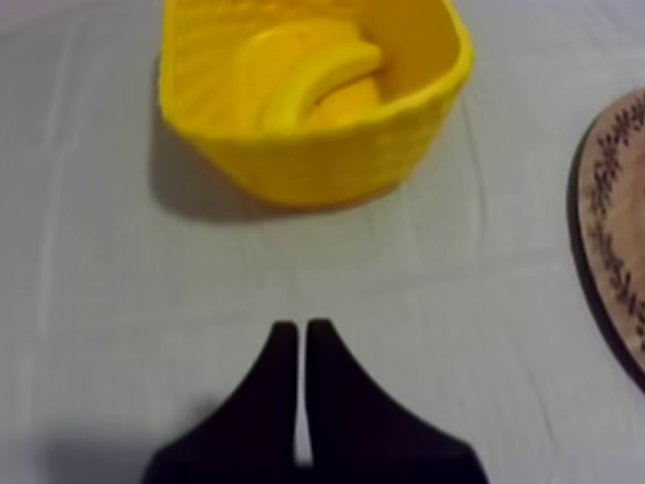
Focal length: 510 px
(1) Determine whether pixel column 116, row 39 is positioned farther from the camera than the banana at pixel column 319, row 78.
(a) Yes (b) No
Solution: a
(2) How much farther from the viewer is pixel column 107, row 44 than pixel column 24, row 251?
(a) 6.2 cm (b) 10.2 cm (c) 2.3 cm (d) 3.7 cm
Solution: b
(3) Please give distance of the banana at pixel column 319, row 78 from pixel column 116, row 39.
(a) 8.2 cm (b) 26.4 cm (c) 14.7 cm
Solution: b
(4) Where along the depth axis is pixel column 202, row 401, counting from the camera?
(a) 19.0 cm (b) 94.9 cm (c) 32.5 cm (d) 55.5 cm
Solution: c
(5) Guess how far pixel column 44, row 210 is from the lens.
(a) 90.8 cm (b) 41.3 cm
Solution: b
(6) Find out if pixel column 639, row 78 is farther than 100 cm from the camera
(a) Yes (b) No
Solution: b
